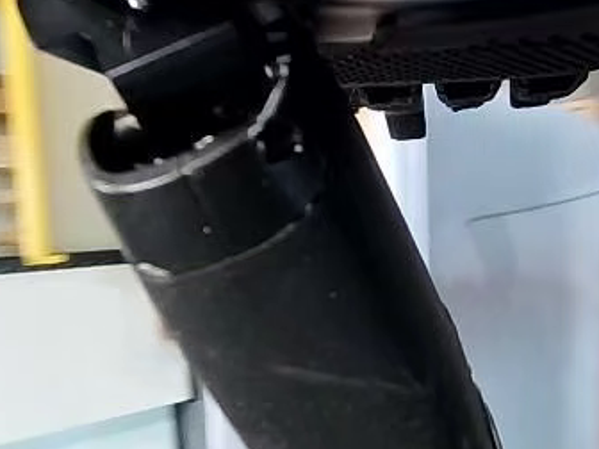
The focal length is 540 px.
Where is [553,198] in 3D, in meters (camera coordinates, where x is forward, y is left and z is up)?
(0.434, -0.217, 0.023)

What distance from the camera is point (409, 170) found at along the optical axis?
1.107ft

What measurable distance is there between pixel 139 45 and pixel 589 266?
506 millimetres

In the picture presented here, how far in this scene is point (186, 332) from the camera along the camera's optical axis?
2.54 inches

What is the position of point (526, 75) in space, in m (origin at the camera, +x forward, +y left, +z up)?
(0.077, -0.034, 0.023)

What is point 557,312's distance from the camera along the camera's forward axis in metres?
0.448

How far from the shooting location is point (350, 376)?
2.50 inches

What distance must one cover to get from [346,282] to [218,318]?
1.5cm

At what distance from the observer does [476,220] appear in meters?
0.384

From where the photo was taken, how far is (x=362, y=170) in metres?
0.063

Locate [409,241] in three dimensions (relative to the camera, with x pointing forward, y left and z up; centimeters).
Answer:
(6.8, -1.4, -0.2)

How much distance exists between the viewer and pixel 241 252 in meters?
0.058

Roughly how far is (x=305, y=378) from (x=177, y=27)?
4.0 cm

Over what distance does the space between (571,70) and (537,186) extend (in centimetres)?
38.2

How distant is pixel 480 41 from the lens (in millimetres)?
63

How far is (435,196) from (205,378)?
31.0cm

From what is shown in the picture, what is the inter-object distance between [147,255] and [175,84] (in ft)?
0.058

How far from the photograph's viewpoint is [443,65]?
0.233ft
